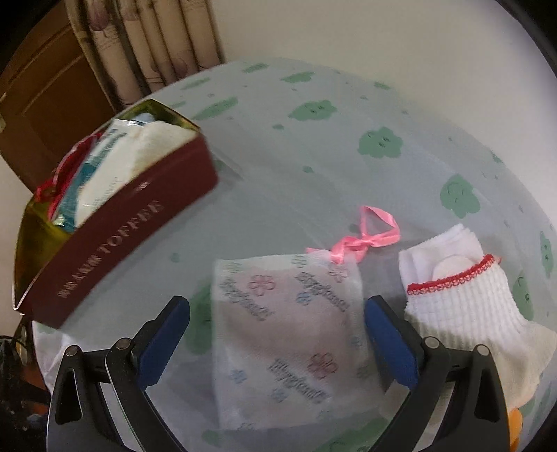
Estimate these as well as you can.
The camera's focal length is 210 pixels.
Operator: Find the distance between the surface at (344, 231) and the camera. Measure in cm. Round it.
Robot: The surface at (344, 231) has a depth from the camera of 14 cm.
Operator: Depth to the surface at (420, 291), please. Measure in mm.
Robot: Along the camera's viewing axis, the surface at (420, 291) is 81 mm out.
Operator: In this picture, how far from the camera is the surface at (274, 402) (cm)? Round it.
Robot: The range from the camera to the surface at (274, 402) is 9 cm.
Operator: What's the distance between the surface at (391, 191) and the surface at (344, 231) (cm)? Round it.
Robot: A string stretched from the surface at (391, 191) to the surface at (344, 231) would measure 6 cm.
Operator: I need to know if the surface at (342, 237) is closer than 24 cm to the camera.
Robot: Yes.
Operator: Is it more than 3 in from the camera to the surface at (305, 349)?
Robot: Yes.
